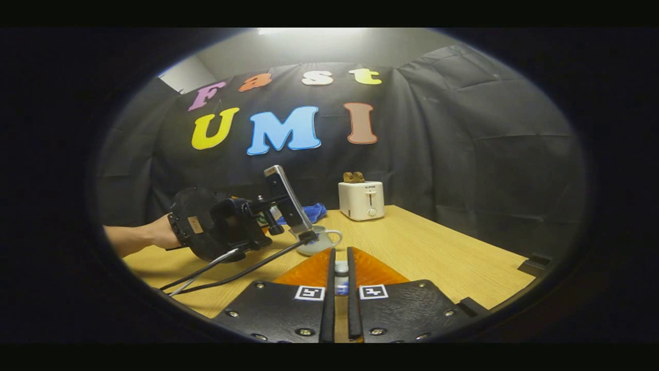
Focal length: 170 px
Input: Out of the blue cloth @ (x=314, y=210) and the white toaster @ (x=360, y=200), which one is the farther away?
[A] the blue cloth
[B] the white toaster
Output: [A]
